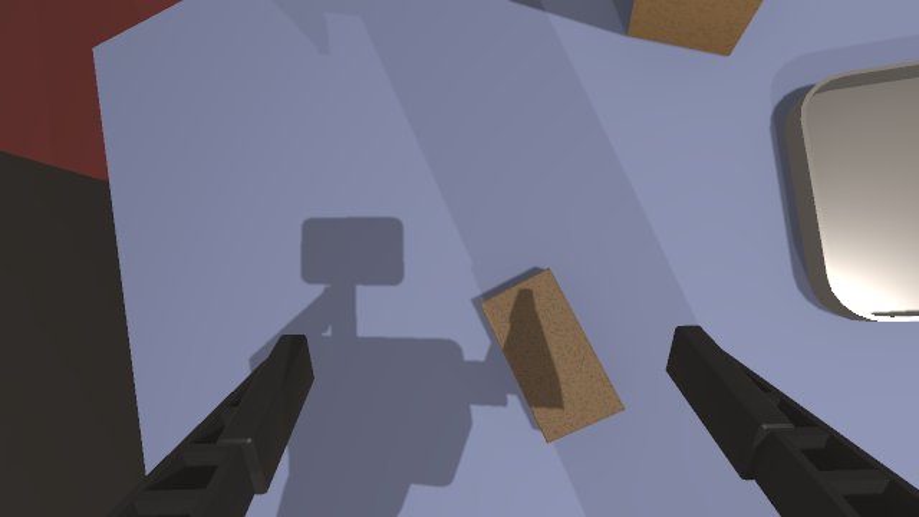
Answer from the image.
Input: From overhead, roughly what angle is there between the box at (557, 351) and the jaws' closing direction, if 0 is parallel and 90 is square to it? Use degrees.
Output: 65
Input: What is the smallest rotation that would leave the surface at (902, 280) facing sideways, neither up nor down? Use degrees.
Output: 90
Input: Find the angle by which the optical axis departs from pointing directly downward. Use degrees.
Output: 16
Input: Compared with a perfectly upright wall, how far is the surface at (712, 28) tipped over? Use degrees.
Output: 0
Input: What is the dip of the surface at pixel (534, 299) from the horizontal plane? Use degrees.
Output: 0
